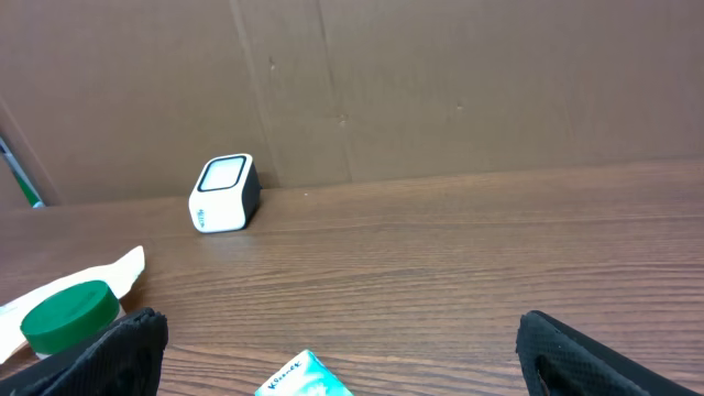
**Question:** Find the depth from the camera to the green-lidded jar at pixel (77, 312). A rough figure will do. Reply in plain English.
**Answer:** About 297 millimetres from the camera.

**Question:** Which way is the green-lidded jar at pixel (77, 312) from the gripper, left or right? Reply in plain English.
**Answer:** left

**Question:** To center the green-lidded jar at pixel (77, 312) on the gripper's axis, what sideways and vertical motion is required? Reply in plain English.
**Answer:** It's 229 millimetres to the left and 142 millimetres down in the gripper's frame.

